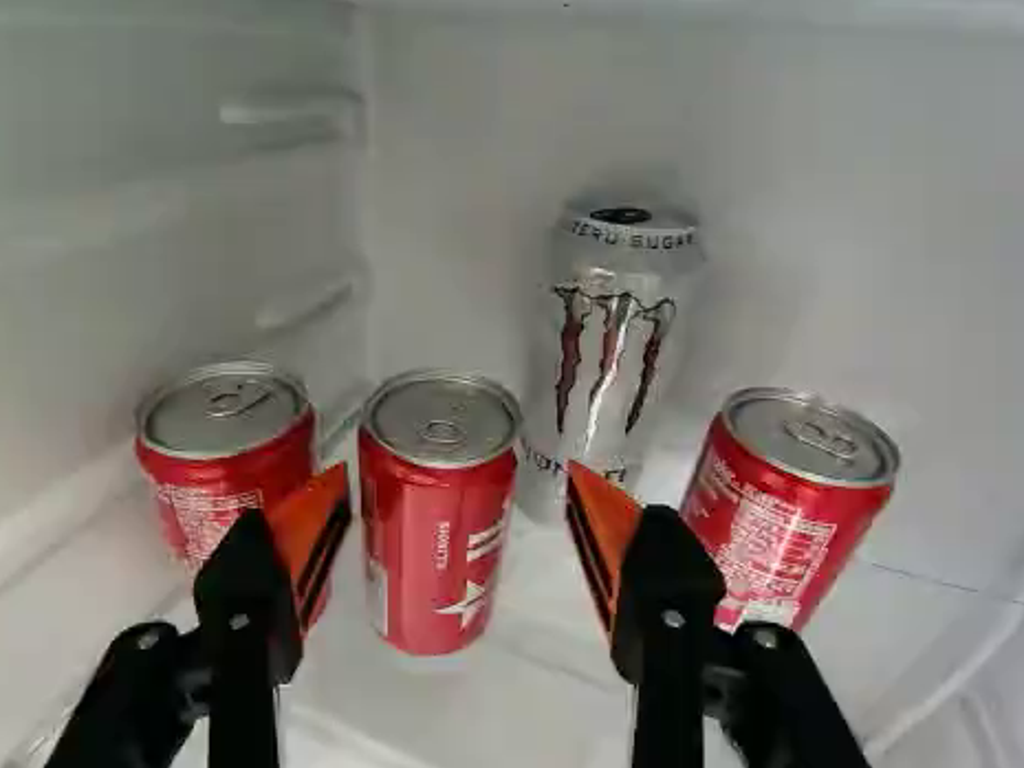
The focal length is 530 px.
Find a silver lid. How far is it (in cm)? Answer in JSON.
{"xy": [225, 414], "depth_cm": 17.3}
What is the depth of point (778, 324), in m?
0.25
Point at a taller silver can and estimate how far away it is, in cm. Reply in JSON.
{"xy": [613, 353], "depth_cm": 20.9}
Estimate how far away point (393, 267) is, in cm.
30.1
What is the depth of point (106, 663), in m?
0.11
